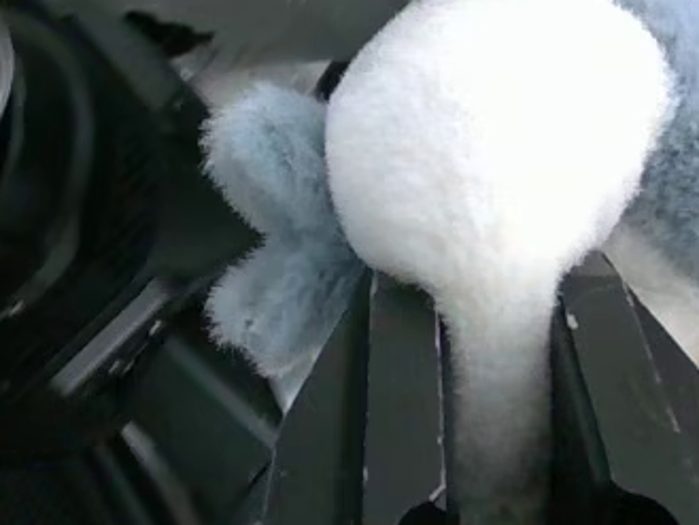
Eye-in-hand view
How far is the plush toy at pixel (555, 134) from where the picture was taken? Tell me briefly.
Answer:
The camera sees the plush toy at pixel (555, 134) at a depth of 3.1 inches.
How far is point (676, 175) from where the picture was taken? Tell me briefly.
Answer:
The camera sees point (676, 175) at a depth of 4.2 inches.
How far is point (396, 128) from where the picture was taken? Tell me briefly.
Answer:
The camera sees point (396, 128) at a depth of 3.1 inches.
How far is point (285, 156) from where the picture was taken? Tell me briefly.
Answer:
The camera sees point (285, 156) at a depth of 3.7 inches.
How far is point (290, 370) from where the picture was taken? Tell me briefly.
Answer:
The camera sees point (290, 370) at a depth of 3.9 inches.
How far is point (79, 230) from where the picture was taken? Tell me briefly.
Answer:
The camera sees point (79, 230) at a depth of 7.0 inches.
